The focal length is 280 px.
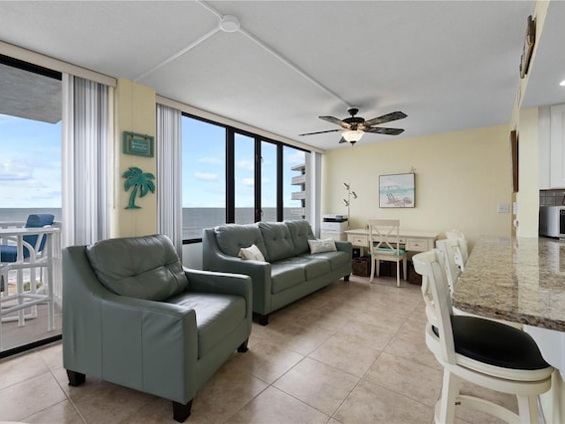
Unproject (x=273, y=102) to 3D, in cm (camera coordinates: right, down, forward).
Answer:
(-12, -134, 344)

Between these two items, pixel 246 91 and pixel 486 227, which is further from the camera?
pixel 486 227

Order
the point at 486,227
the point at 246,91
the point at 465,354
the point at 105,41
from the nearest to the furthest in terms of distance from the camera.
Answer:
the point at 465,354, the point at 105,41, the point at 246,91, the point at 486,227

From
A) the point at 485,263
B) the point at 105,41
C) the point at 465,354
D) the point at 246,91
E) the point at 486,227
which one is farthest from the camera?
the point at 486,227

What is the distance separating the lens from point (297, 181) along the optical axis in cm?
588

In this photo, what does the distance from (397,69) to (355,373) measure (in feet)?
8.52

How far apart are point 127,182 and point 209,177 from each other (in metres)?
1.46

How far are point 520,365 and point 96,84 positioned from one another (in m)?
3.58

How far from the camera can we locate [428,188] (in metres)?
5.04

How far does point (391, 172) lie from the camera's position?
17.6ft

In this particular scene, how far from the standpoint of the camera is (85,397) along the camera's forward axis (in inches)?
69.6

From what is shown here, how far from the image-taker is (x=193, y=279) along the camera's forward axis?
2525 mm

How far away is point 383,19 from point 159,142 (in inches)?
98.8

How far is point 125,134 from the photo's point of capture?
2785 millimetres

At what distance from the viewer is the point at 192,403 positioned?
174 cm

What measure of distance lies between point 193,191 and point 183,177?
32 cm

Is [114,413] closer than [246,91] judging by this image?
Yes

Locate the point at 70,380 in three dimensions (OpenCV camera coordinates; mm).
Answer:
(-1453, 1151, 1886)

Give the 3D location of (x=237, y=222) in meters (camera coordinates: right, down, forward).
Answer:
(-0.73, 0.17, 4.52)

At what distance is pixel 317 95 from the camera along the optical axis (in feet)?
10.6

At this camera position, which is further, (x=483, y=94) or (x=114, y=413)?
(x=483, y=94)

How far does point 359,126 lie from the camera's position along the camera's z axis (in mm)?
3484

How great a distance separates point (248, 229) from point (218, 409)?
2279 millimetres
